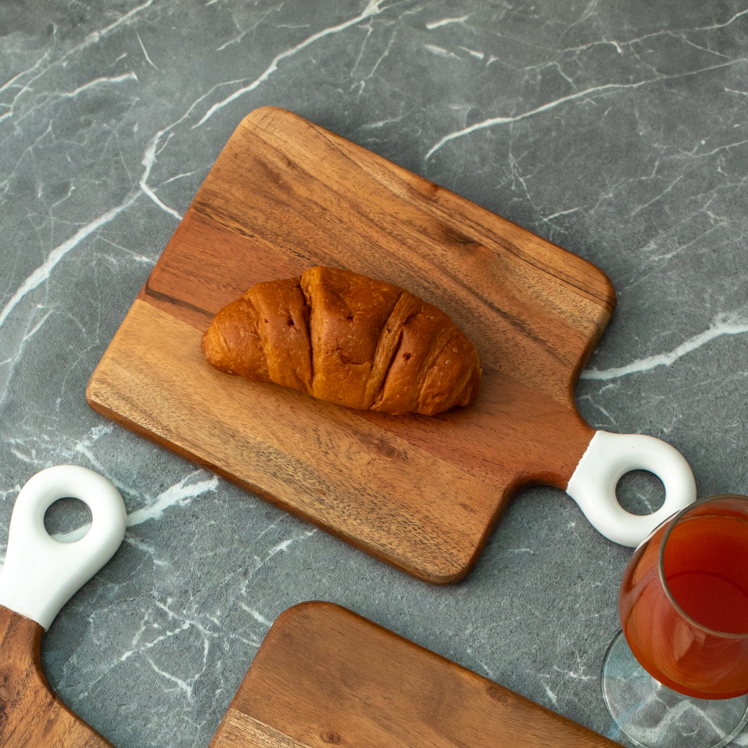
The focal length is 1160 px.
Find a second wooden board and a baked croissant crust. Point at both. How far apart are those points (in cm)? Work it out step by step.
Second wooden board: pixel (341, 447), depth: about 60.8 cm
Baked croissant crust: pixel (346, 343), depth: about 58.4 cm
Offset in the image plane: about 5.4 cm
Depth offset = 60.8 - 58.4 = 2.4 cm
Total distance = sqrt(offset in the image plane^2 + depth offset^2) = sqrt(5.4^2 + 2.4^2) = 5.9 cm
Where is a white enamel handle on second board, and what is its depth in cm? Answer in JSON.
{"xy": [610, 472], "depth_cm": 60.3}
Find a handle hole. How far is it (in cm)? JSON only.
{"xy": [67, 520], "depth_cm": 61.8}
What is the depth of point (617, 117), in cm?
68.1
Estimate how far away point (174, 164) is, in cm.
68.9
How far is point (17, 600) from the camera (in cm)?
59.0
